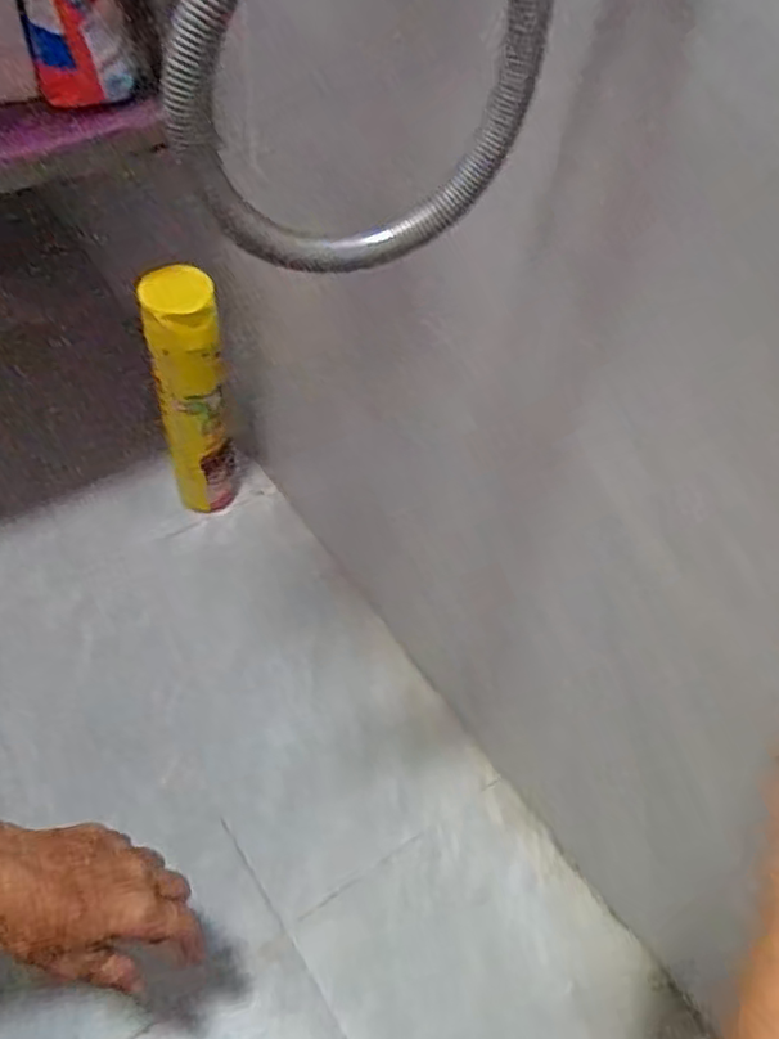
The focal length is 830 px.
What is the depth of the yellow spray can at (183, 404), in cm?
82.3
